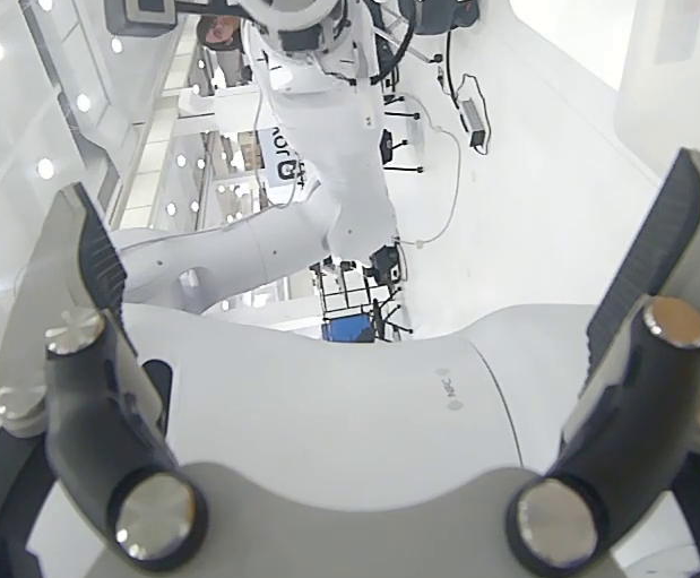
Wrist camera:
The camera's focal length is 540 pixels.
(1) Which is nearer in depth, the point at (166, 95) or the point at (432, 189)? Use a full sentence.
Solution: Between the point at (166, 95) and the point at (432, 189), the one more in the foreground is the point at (432, 189).
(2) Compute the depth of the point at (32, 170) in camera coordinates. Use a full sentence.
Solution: The point at (32, 170) sits 4.84 metres from the camera.
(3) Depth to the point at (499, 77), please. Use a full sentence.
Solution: In camera coordinates, the point at (499, 77) has a depth of 2.17 metres.
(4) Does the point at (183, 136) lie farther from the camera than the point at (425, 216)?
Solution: Yes.
